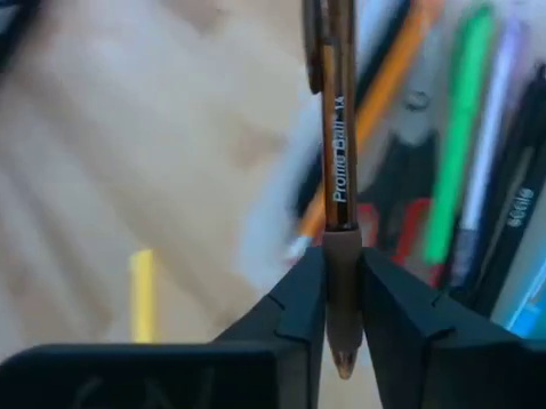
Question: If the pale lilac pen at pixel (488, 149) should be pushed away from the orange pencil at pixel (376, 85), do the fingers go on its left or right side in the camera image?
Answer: left

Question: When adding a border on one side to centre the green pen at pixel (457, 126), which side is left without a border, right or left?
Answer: left

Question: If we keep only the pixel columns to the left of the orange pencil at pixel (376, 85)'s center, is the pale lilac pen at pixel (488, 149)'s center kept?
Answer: no

